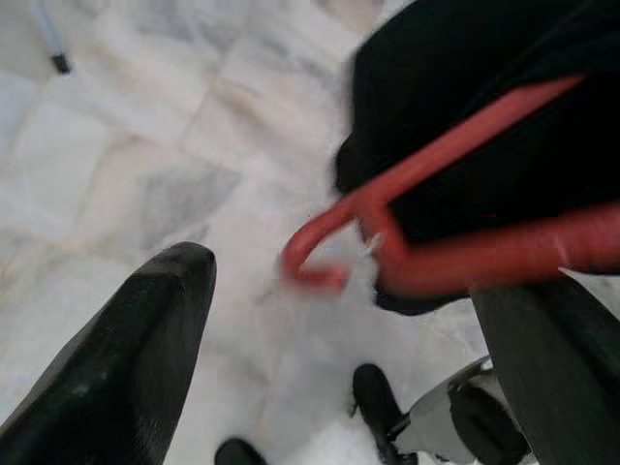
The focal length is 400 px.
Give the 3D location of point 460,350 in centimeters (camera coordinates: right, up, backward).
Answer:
(29.3, -23.9, -78.6)

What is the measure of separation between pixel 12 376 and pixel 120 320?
0.708 metres

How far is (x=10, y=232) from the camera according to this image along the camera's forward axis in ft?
2.119

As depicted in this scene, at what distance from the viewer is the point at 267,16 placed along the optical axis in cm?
92.4

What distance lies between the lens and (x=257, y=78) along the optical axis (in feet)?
2.854

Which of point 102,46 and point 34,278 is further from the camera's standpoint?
point 102,46

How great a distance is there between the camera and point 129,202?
0.711m

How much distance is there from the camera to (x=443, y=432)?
0.444 m

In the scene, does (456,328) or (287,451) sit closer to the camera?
(287,451)

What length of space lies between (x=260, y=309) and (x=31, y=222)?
0.414 meters

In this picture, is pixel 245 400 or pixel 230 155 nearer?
pixel 245 400

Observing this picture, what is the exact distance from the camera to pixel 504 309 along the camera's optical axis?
81 mm

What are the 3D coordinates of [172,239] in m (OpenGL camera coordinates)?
(-0.256, -0.016, -0.710)

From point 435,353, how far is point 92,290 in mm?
634

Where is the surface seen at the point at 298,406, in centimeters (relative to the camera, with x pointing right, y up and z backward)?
(-2.7, -29.8, -66.6)

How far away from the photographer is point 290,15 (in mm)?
943

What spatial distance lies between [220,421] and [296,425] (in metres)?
0.126

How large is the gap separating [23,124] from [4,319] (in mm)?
350

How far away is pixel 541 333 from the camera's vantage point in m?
0.072

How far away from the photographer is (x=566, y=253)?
0.079 meters

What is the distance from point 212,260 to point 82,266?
26.40 inches
